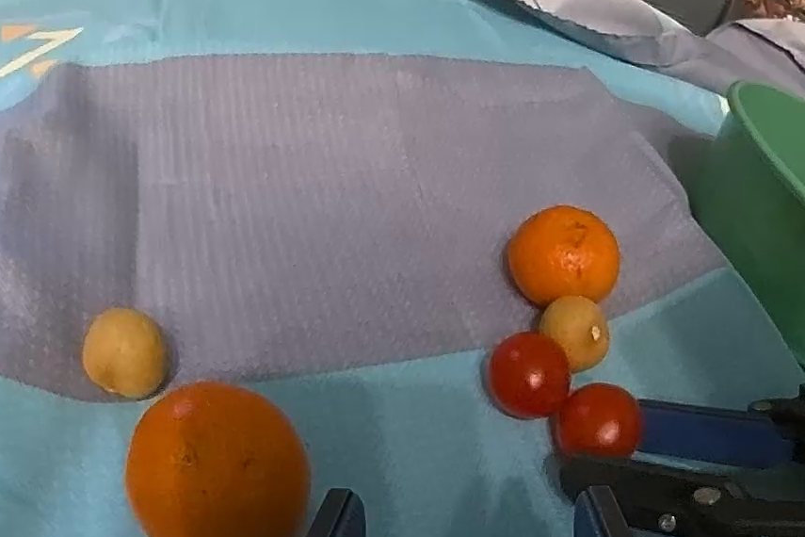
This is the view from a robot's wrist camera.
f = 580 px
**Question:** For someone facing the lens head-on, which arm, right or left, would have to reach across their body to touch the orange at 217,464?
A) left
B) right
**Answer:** A

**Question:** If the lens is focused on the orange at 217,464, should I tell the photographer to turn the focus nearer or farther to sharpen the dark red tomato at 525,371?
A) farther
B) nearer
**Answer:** A

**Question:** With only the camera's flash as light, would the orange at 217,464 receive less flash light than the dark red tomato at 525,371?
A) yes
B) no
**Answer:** B

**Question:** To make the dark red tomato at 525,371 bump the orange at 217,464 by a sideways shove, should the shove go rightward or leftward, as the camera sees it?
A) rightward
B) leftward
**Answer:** B

